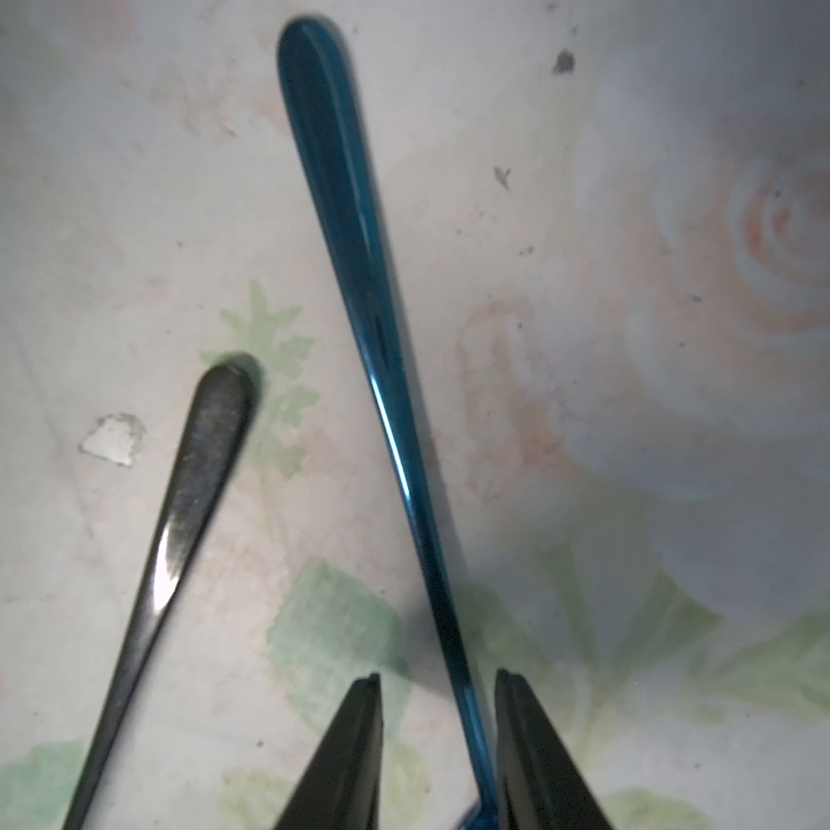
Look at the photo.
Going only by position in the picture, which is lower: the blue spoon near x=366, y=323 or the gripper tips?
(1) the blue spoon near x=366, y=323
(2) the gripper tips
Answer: 2
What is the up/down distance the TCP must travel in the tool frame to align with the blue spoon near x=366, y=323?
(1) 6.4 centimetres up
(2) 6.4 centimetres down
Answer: 1
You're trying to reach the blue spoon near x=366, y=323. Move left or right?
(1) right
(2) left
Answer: 2
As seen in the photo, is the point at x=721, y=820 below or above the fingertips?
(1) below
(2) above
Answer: 1
